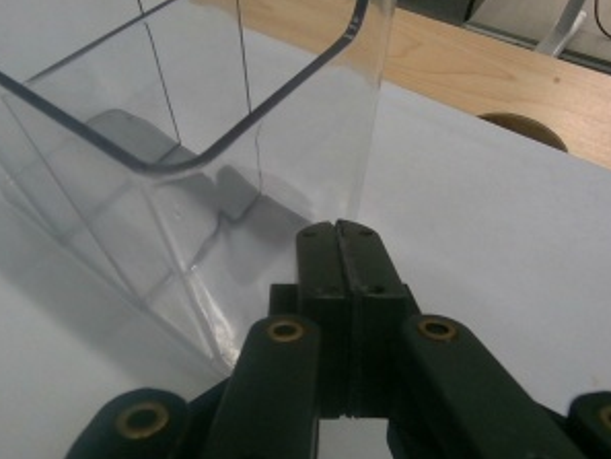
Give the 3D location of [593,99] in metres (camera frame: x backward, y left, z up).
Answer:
(-0.232, -0.147, 0.066)

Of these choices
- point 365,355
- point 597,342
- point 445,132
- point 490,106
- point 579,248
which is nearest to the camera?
point 365,355

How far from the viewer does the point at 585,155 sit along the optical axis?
20.9 cm

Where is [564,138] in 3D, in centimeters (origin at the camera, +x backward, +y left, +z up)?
(-21.6, -12.3, 4.3)

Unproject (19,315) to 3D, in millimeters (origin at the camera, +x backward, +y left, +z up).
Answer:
(-136, 89, -27)

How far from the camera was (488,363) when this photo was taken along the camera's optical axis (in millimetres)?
65

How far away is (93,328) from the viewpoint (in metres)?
0.134

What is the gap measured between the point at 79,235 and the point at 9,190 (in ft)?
0.130

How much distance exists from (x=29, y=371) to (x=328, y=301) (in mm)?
100

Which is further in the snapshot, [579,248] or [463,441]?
[579,248]

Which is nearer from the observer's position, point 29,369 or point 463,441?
point 463,441

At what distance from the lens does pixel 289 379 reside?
0.061m

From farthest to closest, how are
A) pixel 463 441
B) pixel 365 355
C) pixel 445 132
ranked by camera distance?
pixel 445 132 > pixel 365 355 > pixel 463 441

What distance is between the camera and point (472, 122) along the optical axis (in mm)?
191

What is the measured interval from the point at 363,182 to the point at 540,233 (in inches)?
2.54

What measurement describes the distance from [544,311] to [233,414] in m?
0.119

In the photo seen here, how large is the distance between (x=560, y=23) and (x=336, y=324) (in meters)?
1.522

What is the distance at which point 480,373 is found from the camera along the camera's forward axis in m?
0.062

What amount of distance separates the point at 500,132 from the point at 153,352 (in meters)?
0.158

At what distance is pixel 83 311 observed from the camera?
13.8 centimetres

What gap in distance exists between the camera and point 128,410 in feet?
0.187

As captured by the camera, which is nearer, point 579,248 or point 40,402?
point 40,402

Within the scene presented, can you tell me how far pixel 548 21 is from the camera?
1.364 m
